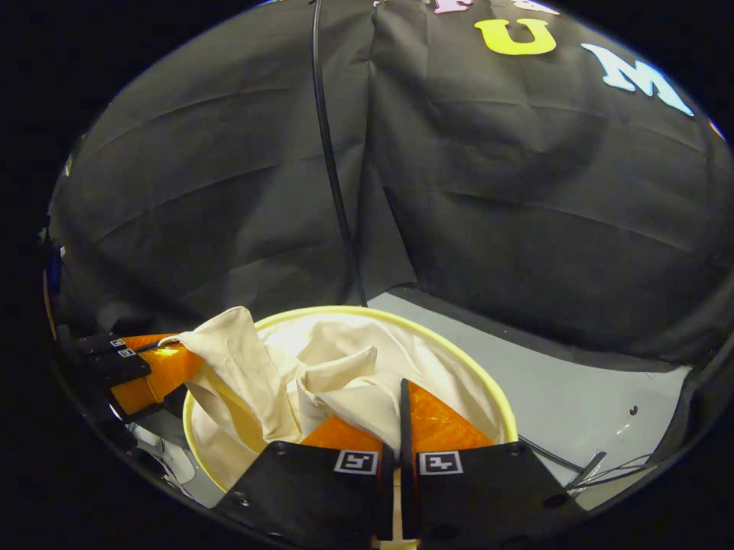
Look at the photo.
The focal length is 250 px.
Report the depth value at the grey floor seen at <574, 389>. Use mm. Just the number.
399
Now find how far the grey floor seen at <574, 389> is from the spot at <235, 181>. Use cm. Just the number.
120.5
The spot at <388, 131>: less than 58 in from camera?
yes
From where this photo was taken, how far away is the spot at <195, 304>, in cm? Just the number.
76.3
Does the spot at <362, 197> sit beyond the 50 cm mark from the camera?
yes
